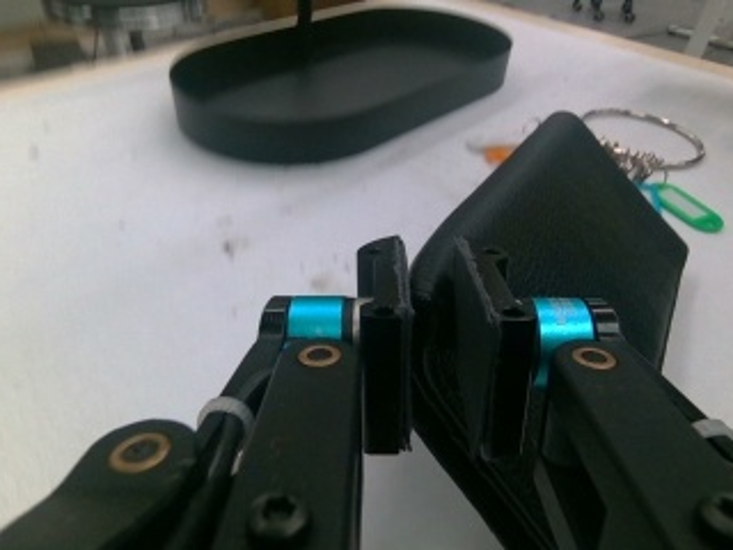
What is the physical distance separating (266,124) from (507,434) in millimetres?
236

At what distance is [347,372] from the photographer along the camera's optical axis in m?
0.070

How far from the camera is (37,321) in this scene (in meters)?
0.200

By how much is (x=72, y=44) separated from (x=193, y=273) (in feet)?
7.466

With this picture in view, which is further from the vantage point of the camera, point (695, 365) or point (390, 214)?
point (390, 214)

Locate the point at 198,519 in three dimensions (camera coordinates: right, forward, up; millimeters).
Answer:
(-18, 54, -27)

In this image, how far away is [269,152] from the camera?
289 millimetres

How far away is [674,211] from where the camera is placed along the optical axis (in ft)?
0.912

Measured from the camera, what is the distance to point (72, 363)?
186mm

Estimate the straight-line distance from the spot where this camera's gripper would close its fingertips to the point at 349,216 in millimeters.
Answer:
157

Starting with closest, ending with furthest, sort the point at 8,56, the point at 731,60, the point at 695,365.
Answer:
1. the point at 695,365
2. the point at 8,56
3. the point at 731,60

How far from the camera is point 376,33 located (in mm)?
469

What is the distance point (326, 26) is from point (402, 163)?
204 mm

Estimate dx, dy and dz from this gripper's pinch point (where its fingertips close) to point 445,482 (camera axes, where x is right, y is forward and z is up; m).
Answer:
(0.011, 0.044, -0.059)

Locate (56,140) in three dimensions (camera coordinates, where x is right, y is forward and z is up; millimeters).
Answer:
(-190, 309, 82)

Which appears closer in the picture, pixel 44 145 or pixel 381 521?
pixel 381 521

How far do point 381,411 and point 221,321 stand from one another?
0.436ft

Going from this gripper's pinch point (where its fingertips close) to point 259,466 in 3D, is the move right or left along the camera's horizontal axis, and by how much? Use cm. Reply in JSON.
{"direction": "left", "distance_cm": 2.6}

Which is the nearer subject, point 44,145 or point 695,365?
point 695,365

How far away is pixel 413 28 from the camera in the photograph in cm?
47.5

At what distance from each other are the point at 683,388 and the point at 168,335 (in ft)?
0.661

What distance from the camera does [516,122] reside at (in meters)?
0.358

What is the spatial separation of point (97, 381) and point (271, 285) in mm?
76

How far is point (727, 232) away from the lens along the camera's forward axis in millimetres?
268

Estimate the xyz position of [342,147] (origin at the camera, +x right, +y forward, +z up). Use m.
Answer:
(-0.014, 0.299, 0.076)

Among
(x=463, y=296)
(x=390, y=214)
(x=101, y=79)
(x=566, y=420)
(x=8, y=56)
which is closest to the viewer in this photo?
(x=566, y=420)

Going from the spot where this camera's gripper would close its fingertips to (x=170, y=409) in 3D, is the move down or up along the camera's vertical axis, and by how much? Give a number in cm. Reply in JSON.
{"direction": "down", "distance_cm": 4.0}
